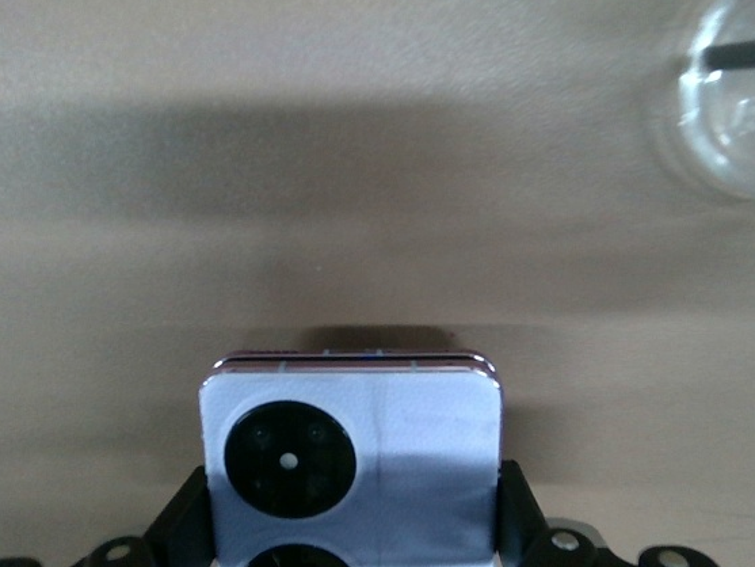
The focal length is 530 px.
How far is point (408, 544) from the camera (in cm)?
13.2
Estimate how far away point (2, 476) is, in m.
0.175
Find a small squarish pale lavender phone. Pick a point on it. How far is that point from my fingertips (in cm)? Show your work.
Where the fingertips would meet: at (357, 478), depth ≈ 16.4 cm
Small squarish pale lavender phone: at (354, 461), depth ≈ 12.6 cm
Ahead = object depth - fingertip depth = 12.6 - 16.4 = -3.8 cm
Right of the fingertips ≈ 0.2 cm
Down from the fingertips ≈ -1.8 cm
Straight-line distance = √(ahead² + right² + down²) = √((-3.8)² + 0.2² + (-1.8)²) = 4.2 cm
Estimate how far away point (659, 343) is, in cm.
15.2
